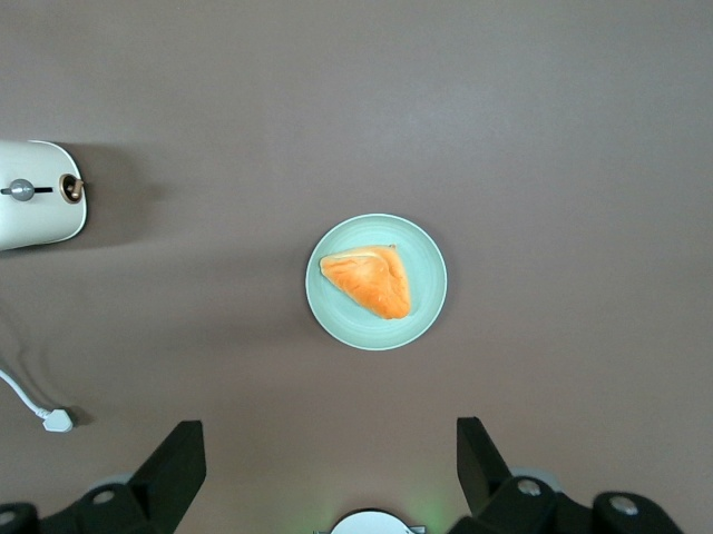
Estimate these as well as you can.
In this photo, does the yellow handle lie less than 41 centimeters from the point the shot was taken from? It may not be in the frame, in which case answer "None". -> None
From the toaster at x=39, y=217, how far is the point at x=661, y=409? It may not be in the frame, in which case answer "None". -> About 91.7 centimeters.
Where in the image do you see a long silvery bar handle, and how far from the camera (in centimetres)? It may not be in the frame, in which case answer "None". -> None
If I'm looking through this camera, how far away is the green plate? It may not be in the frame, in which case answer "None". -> About 62.1 centimeters.
